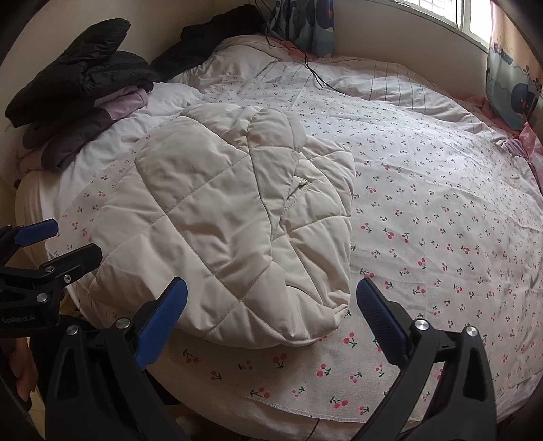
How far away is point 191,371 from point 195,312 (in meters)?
0.113

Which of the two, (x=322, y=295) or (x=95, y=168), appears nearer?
(x=322, y=295)

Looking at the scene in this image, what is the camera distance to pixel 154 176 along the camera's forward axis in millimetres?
185

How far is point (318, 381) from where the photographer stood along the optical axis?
17.3 centimetres

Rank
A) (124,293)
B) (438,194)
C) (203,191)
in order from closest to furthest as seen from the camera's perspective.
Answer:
(124,293), (203,191), (438,194)

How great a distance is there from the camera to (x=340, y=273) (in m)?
0.197

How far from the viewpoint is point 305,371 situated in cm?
18.1

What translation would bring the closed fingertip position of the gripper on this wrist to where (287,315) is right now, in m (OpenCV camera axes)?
(0.011, 0.033, 0.018)

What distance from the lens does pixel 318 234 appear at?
0.700 ft

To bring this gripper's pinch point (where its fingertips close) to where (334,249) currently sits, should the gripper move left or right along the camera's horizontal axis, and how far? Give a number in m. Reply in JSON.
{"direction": "right", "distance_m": 0.063}

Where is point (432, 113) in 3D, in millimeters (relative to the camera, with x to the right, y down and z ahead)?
(593, -406, 518)

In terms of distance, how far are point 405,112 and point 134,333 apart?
0.793m

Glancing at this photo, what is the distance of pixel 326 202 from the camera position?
23.8 cm

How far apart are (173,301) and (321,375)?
0.180 metres

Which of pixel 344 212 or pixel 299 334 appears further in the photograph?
pixel 344 212

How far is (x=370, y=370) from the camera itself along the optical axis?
17.3 cm

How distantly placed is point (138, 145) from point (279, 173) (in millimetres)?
351

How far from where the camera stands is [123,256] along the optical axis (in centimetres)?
14.2

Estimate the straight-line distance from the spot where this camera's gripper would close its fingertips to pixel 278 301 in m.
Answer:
0.029

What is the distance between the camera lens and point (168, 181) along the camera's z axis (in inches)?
7.18

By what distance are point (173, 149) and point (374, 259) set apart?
283 millimetres

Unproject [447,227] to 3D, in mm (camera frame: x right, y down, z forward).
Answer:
(317, 6, 279)

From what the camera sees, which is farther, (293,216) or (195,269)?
(293,216)

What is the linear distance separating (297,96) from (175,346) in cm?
68.8

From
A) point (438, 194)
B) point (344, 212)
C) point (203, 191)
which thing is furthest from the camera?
point (438, 194)

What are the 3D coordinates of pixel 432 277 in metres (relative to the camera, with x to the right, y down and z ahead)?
(0.237, 0.079, 0.234)

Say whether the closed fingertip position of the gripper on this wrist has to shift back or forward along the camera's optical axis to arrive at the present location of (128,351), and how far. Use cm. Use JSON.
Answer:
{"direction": "back", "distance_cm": 8.1}
